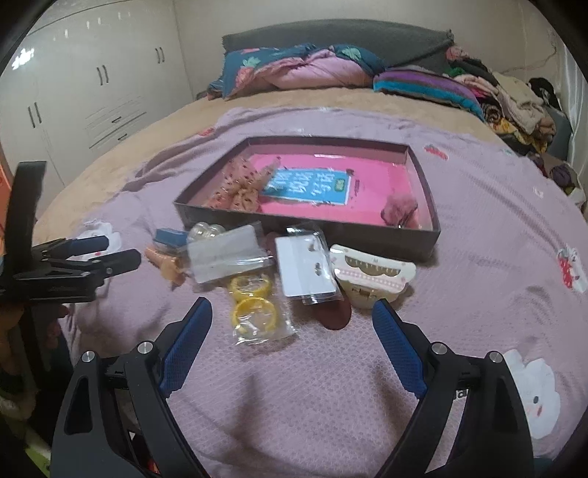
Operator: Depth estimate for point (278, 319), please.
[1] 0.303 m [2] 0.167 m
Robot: [2]
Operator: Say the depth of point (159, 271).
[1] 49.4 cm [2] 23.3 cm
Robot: [2]
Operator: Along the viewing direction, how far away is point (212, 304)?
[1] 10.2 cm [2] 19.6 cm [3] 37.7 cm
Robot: [2]
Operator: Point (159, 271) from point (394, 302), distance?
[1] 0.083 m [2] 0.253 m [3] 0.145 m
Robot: [2]
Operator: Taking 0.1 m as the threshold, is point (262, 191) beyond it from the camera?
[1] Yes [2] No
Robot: [1]
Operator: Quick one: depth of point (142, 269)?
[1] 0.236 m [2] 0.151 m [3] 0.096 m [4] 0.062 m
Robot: [1]
